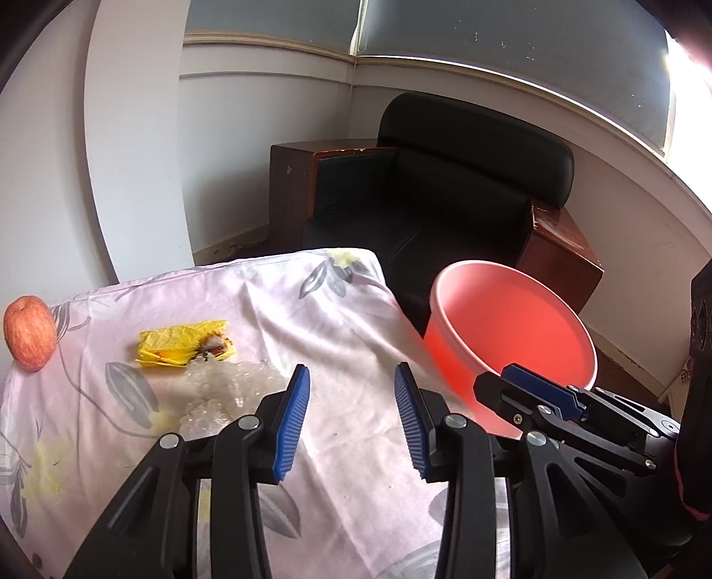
How far into the scene is the white wall located at (240, 156), counting from the camera? Answer: ~96.8 cm.
How far into the scene is the spot at pixel (476, 156), counting from the camera? Answer: ~83.8 cm.
How far into the scene is the floral cloth located at (356, 320), counting from the camera? Answer: ~27.2 cm.
